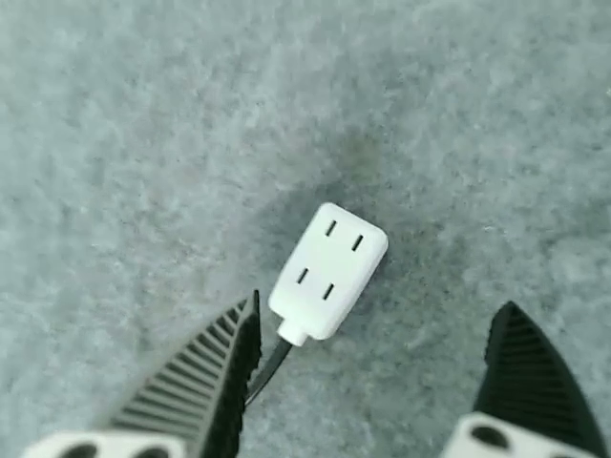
To fit around the white socket block at column 327, row 271, the fingers should spread 3.1 centimeters.
End to end, the white socket block at column 327, row 271 spans about 5.0 centimeters.
Out of the white socket block at column 327, row 271 and the grey table at column 115, row 114, the one further from the camera is the grey table.
